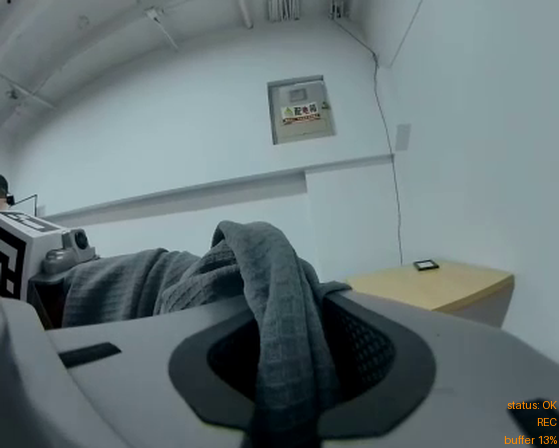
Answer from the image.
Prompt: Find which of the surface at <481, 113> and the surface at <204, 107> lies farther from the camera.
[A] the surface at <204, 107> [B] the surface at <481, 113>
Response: A

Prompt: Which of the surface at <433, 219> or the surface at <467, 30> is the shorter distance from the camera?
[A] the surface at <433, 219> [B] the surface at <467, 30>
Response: B

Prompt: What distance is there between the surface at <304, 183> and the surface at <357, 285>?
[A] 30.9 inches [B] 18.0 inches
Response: A

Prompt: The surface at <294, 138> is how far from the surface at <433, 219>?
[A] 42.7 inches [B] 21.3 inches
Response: A

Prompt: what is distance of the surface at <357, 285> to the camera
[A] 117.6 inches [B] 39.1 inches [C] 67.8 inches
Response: B

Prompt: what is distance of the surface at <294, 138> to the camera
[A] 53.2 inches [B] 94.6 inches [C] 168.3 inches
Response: A

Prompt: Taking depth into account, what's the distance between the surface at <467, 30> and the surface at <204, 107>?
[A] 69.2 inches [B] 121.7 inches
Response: A

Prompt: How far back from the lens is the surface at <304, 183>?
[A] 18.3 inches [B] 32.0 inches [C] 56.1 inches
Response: C

